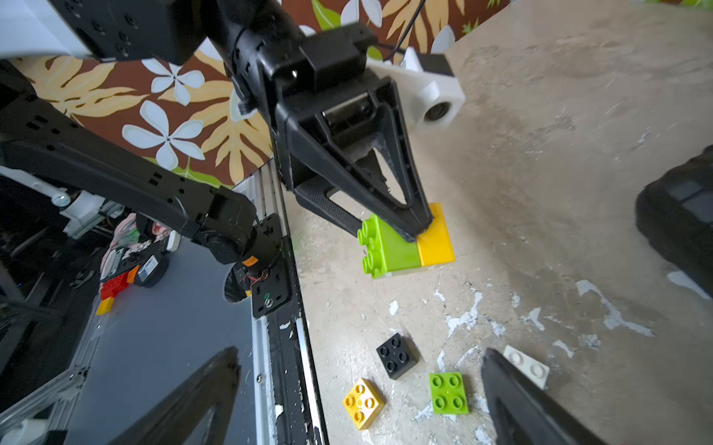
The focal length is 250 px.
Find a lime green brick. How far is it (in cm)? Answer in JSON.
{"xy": [392, 255], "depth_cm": 12.7}
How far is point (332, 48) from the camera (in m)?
0.122
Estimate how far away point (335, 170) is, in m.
0.123
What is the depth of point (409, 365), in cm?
27.3
